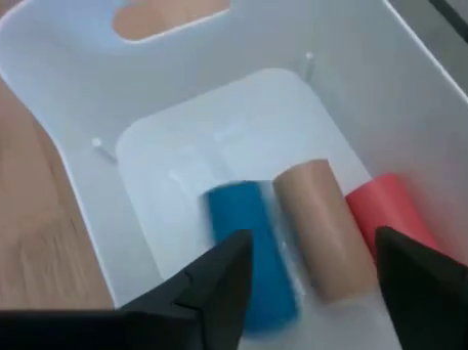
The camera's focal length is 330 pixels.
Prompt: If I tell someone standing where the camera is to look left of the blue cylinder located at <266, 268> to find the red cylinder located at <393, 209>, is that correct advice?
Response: No

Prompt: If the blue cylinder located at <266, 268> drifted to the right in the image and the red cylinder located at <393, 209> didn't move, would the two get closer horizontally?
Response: Yes

